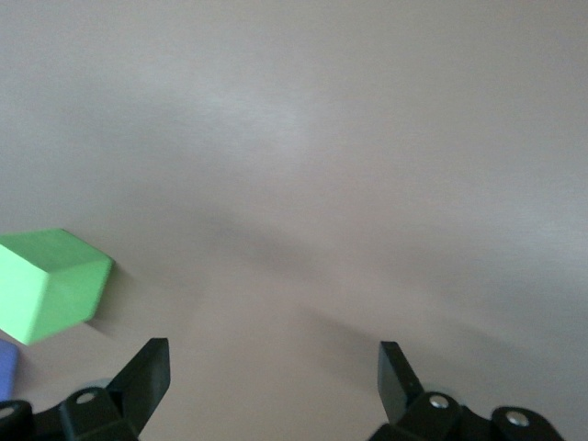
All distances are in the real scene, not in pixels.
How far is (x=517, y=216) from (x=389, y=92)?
0.121 metres

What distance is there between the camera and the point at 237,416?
293 mm

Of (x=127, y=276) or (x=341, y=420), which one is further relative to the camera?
(x=127, y=276)

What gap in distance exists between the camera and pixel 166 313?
0.979 ft

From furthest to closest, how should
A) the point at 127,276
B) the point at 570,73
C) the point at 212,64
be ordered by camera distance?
the point at 127,276 > the point at 212,64 > the point at 570,73

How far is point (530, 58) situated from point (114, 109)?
309mm

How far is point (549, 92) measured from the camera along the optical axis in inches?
8.93

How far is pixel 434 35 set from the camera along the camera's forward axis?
0.238 metres

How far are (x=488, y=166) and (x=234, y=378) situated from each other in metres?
0.249

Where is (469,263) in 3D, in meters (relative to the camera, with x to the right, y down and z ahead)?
(0.120, 0.027, 0.246)

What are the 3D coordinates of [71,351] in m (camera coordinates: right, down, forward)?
(-0.207, 0.116, 0.323)

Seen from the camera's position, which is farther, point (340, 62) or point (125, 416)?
point (340, 62)

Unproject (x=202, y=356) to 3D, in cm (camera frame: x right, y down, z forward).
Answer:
(-7.8, 10.9, 29.5)

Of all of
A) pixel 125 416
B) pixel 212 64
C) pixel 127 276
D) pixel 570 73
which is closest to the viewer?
pixel 125 416

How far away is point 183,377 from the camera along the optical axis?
0.985 feet

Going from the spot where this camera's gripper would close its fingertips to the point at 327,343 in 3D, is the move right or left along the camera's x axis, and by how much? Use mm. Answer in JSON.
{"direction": "right", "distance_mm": 34}

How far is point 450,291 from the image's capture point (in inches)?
9.84

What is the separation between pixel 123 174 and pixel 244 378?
196 mm

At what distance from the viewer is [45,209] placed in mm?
316

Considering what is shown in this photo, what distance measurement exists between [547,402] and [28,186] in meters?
0.449

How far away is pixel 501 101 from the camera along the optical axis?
233 millimetres

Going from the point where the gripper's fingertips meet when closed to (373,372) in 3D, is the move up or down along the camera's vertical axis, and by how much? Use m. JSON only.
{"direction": "down", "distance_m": 0.049}

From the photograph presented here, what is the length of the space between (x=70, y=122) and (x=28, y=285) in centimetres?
14.0

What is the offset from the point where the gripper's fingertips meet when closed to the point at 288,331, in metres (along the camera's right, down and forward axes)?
(0.004, 0.021, 0.113)

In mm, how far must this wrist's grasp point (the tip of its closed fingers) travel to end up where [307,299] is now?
109

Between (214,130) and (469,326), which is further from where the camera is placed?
(214,130)

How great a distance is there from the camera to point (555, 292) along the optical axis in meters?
0.236
